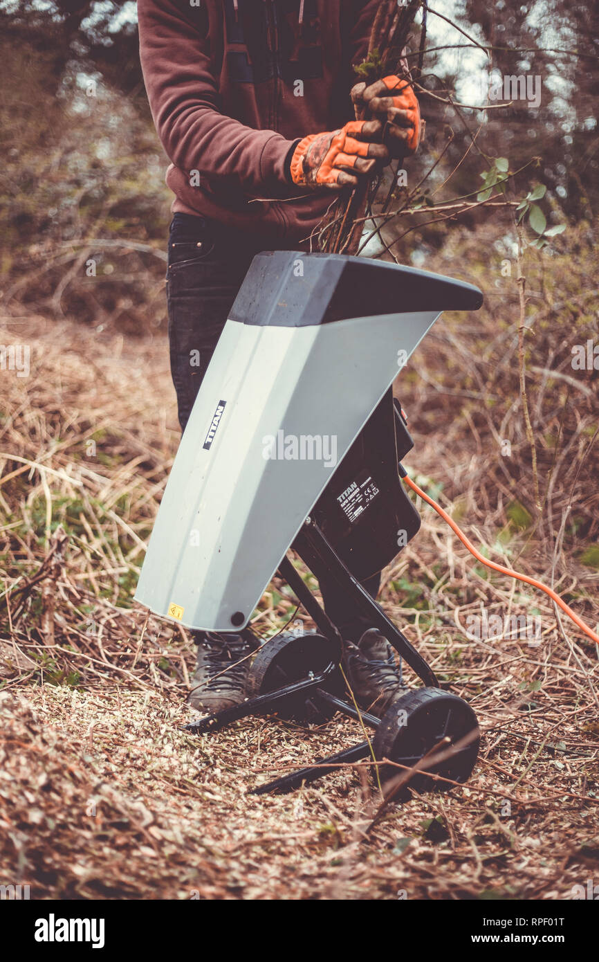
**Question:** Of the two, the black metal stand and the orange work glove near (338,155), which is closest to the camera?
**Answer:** orange work glove

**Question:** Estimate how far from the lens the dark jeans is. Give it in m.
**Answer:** 1.99

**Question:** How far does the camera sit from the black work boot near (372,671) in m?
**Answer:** 1.97

